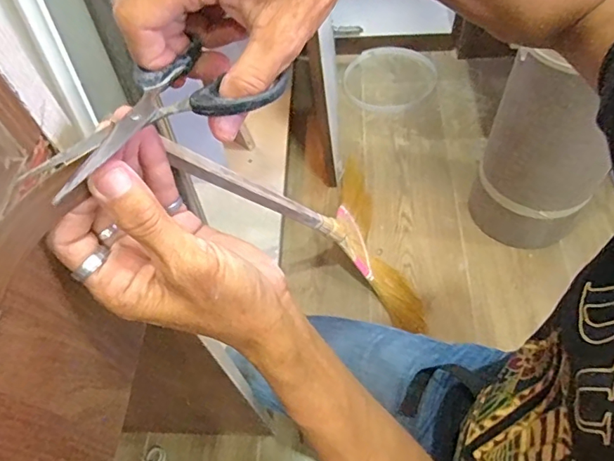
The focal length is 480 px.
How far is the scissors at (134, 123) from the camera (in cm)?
22.4
